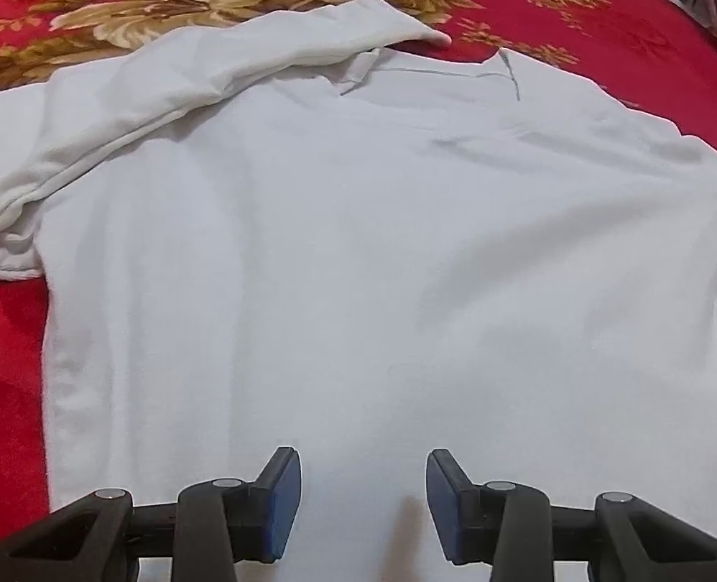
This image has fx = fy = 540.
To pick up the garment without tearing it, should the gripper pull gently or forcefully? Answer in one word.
Gently
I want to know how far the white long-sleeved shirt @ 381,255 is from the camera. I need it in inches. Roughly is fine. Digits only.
9
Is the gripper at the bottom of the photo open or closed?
The gripper is open, with a clear gap between its two fingers.
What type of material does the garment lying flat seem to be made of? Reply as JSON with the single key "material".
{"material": "fabric"}
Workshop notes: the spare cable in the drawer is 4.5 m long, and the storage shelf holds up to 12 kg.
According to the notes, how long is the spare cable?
The spare cable is 4.5 m long.
